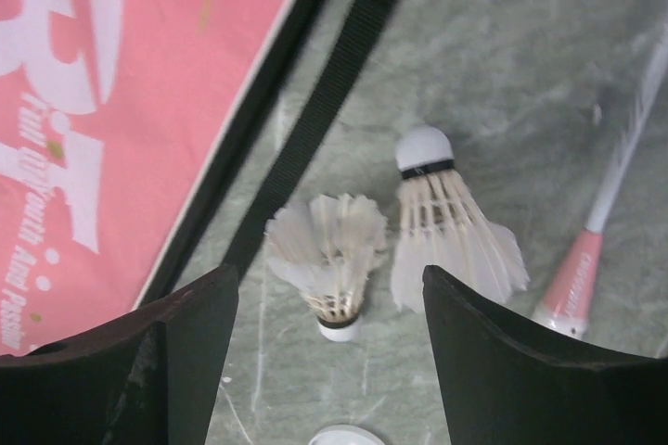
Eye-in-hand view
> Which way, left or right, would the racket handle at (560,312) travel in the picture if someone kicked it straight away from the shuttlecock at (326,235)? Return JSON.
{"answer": "right"}
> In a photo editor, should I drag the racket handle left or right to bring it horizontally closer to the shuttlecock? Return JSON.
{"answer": "left"}
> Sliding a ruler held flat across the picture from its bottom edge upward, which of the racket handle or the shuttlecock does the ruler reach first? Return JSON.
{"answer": "the racket handle"}
